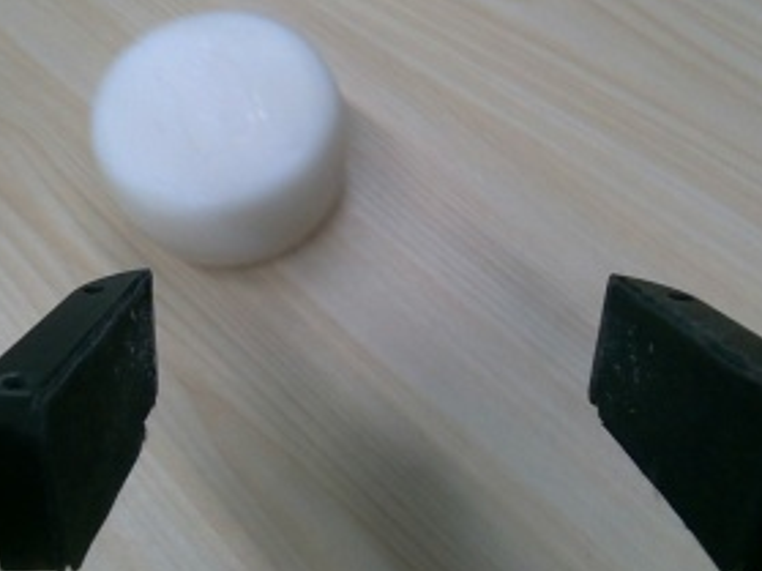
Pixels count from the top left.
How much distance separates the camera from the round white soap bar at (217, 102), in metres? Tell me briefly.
The round white soap bar at (217, 102) lies at roughly 0.144 m from the camera.

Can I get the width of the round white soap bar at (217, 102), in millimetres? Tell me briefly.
The round white soap bar at (217, 102) measures 58 mm across.

